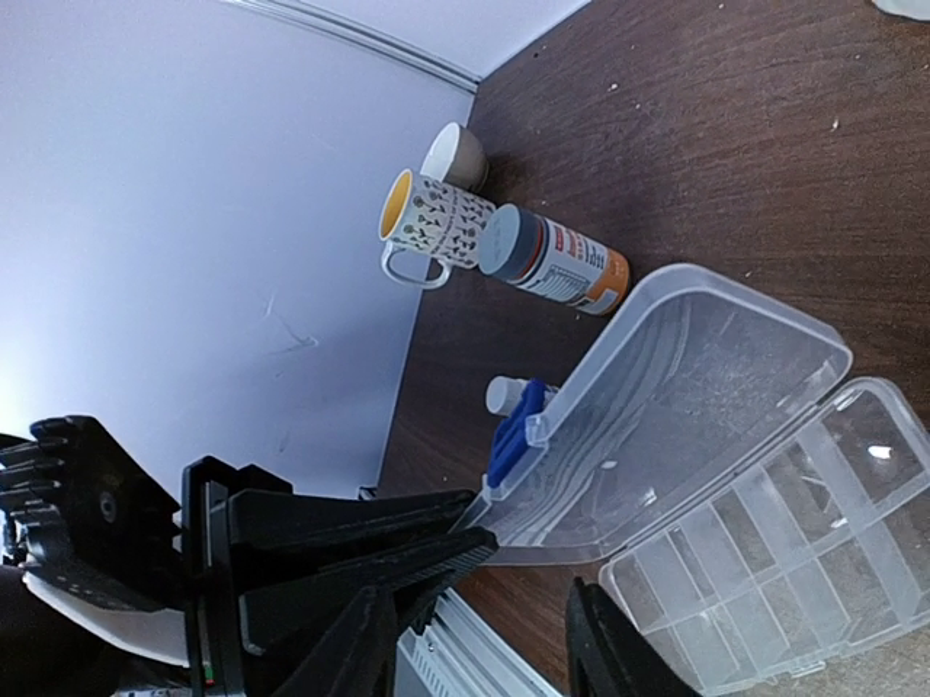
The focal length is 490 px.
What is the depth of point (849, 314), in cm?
20.5
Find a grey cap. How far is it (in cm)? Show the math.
Pixel: (512, 233)
Edge pixels: (495, 276), (521, 210)
Size in pixels = √((521 − 495)² + (276 − 210)²) = 71 px
Real size ≈ 4.7 cm
Depth = focal length × real size / size in pixels = 490 × 4.7 / 71 = 32.4 cm
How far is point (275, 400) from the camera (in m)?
0.687
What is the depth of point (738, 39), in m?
0.294
